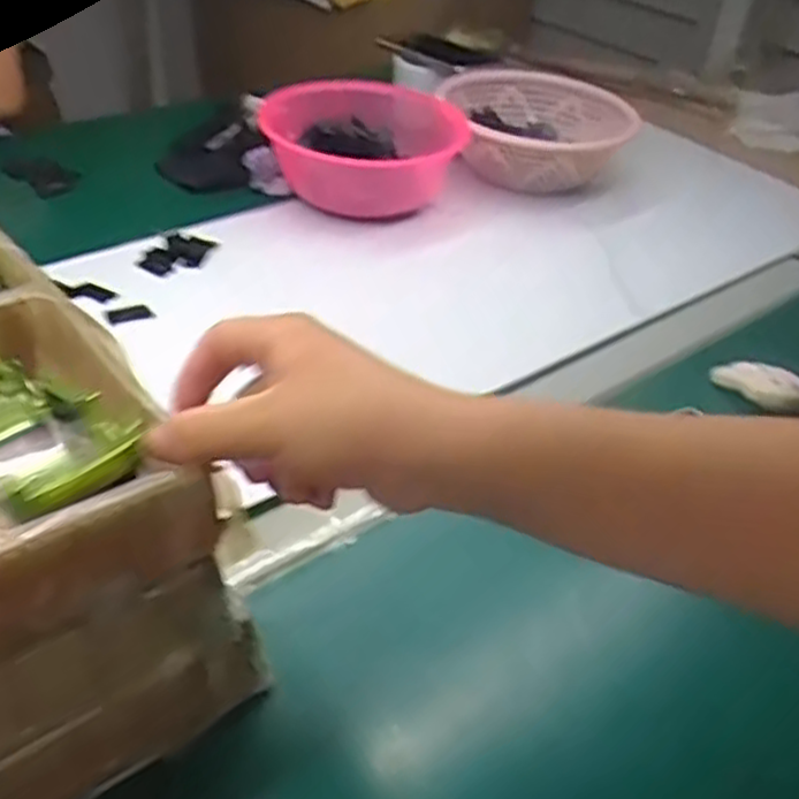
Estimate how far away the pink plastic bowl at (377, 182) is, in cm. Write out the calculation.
Edge pixels: (259, 129), (470, 129)
Physical size ≈ 20.5 cm
Size in the image = 470 - 259 = 211 px
Focal length ≈ 850 px
Distance = focal length × physical size / size in the image = 850 × 20.5 / 211 = 82.6 cm
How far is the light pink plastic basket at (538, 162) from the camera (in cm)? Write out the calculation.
Edge pixels: (437, 95), (642, 121)
Physical size ≈ 22.3 cm
Size in the image = √((642 - 437)² + (121 - 95)²) = 207 px
Distance = focal length × physical size / size in the image = 850 × 22.3 / 207 = 91.6 cm
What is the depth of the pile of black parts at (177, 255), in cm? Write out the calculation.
Edge pixels: (137, 264), (218, 243)
Physical size ≈ 7.1 cm
Size in the image = √((218 - 137)² + (264 - 243)²) = 84 px
Distance = focal length × physical size / size in the image = 850 × 7.1 / 84 = 71.8 cm
